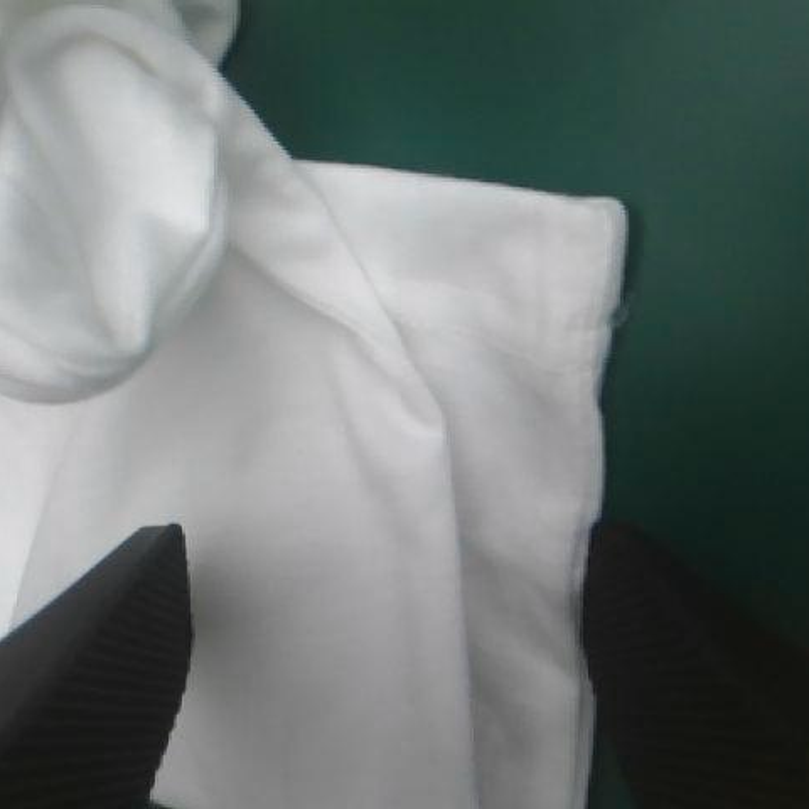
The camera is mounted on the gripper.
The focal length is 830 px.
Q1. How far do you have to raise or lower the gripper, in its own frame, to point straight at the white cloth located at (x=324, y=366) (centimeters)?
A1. up 2.4 cm

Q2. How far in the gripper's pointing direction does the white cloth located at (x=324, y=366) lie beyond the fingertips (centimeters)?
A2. 2.8 cm

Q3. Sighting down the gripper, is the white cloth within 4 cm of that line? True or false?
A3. true

